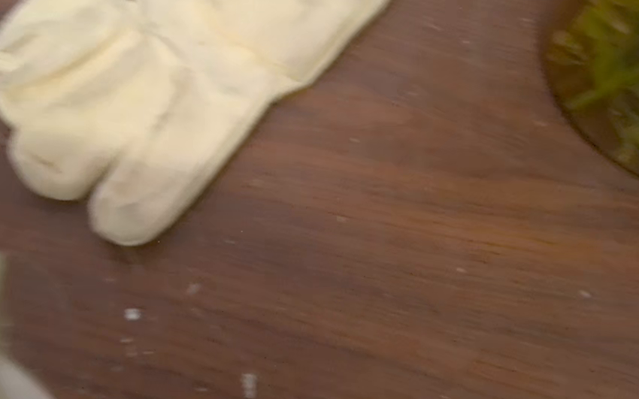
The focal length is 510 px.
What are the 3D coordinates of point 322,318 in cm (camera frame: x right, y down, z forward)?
(0.1, 5.1, 22.8)

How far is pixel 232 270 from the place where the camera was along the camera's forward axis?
0.230 meters

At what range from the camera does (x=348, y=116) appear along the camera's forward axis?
0.280 metres

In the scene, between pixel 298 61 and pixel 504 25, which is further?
pixel 504 25

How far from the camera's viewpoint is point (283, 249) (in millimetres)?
239

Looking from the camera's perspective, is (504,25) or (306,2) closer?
(306,2)

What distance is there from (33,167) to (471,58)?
0.240 meters

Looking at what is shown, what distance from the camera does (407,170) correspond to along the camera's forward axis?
27.1 cm

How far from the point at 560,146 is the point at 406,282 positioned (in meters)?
0.115

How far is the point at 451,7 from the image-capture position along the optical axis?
32.6 cm

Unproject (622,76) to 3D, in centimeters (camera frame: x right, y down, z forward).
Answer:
(13.5, -5.0, 26.7)

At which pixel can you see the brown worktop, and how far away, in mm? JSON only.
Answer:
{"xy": [431, 325], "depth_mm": 236}

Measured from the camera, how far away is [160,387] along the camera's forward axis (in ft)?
0.656

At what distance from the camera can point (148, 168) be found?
0.233 m

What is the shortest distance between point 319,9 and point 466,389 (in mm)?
196

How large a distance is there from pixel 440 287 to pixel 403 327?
0.027 meters

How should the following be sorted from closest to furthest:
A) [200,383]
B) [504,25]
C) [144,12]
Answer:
1. [200,383]
2. [144,12]
3. [504,25]

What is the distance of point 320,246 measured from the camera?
0.799 ft
